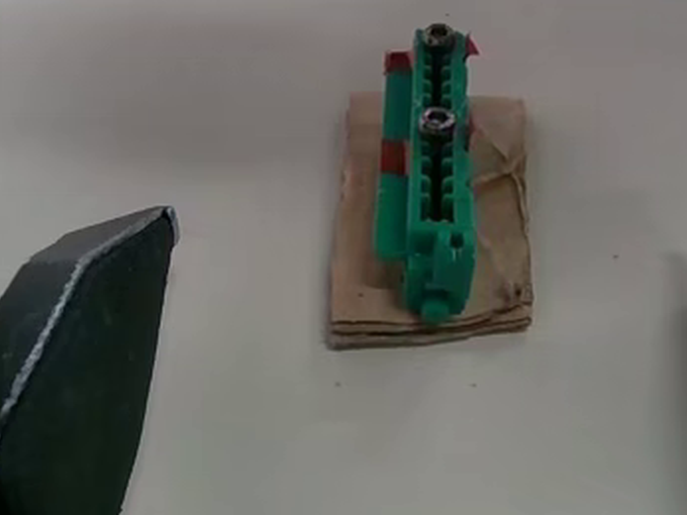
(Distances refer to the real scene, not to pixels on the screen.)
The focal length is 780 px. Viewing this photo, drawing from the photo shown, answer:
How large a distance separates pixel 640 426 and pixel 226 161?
7.5cm

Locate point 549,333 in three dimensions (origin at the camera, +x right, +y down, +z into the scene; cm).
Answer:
(2.7, 1.0, 10.4)

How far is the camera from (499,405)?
98 millimetres

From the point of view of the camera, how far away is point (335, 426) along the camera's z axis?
98 millimetres

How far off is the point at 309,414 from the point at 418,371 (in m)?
0.01

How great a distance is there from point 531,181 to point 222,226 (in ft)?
0.16

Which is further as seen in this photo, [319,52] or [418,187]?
[319,52]

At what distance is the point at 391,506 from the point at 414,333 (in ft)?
0.07

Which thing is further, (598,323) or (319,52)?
(319,52)

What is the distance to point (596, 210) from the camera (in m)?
0.12

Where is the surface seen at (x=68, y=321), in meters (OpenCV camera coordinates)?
(-0.024, 0.005, 0.070)

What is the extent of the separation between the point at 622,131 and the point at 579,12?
0.04 m

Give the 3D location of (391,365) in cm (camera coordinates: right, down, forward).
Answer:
(0.6, 1.4, 10.3)

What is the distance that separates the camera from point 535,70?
0.14 meters

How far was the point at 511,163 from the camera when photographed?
12.0cm

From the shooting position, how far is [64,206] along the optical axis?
0.410 ft

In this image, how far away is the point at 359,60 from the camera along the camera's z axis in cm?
14.6

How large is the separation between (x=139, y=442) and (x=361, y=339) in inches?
1.17

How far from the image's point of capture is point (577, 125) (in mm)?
130

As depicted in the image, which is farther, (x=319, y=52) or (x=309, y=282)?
(x=319, y=52)

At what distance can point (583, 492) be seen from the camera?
9.0cm
